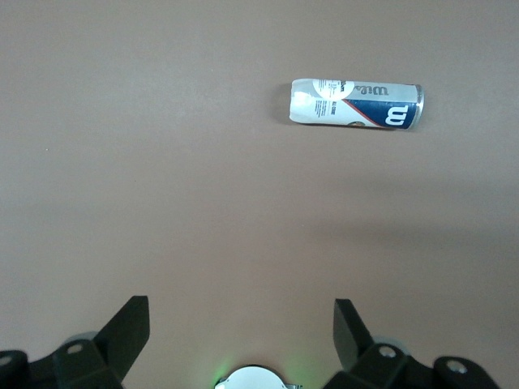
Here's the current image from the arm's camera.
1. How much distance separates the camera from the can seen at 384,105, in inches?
Seen from the camera, the can seen at 384,105 lies at a depth of 20.3 inches.
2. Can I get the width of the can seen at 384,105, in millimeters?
For the can seen at 384,105, the width is 73 millimeters.
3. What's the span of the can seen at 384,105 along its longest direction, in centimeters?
At its longest, the can seen at 384,105 measures roughly 21.6 centimeters.
